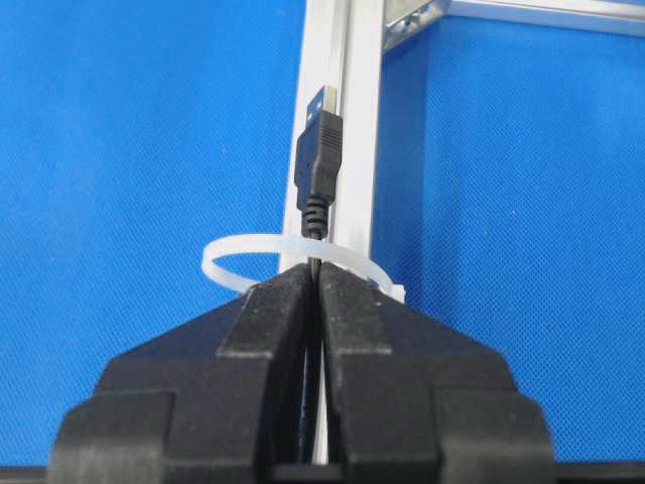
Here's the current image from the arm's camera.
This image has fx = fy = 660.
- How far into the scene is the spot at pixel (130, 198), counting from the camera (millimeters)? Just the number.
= 249
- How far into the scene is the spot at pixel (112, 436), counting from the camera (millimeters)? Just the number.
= 79
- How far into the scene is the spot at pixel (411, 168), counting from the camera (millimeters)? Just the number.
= 260
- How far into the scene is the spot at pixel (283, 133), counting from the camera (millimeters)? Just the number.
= 263
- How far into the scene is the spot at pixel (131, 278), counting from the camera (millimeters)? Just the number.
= 237
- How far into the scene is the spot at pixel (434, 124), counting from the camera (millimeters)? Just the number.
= 269
